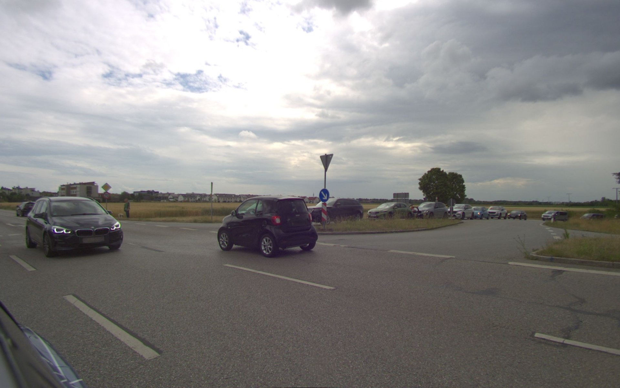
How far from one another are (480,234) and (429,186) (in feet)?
153

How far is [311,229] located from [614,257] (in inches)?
245

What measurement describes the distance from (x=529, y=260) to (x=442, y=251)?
1.95 m

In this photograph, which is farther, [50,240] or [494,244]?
[494,244]

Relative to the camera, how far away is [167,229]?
54.6ft

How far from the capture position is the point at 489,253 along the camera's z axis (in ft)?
27.0

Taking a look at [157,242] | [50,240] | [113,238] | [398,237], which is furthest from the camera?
[398,237]

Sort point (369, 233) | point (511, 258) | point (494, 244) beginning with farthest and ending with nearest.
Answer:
point (369, 233)
point (494, 244)
point (511, 258)

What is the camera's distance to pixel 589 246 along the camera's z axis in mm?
7443

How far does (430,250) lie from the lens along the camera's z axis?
346 inches

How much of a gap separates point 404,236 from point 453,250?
392 centimetres

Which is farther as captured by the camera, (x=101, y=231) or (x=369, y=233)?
(x=369, y=233)

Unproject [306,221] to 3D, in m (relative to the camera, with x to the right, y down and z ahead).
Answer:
(0.02, 0.65, 7.46)

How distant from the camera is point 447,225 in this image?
65.5ft

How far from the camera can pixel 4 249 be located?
405 inches

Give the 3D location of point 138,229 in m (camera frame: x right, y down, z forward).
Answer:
(-8.84, 1.88, 17.08)

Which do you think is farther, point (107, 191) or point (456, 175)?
point (456, 175)

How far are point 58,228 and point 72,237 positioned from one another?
415mm

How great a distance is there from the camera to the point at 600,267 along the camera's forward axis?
6.34 metres

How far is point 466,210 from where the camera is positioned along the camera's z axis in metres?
32.6

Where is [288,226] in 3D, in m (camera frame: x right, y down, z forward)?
(-0.39, 0.76, 7.48)

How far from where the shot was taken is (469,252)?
27.4ft

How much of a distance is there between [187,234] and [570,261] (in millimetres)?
13201
